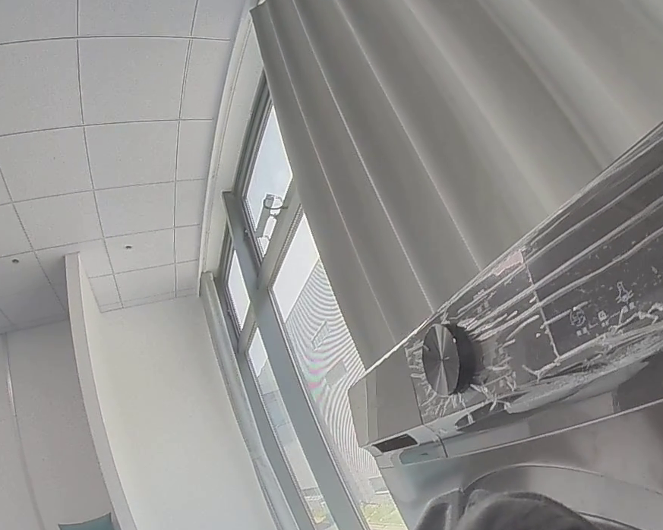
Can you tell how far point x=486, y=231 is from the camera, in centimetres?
78.9 cm
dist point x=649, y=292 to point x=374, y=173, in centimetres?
96.8 cm
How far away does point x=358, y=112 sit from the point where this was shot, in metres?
1.145 m
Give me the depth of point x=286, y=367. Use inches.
111.1 in
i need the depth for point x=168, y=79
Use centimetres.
224.2 cm
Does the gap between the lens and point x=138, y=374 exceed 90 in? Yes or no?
Yes
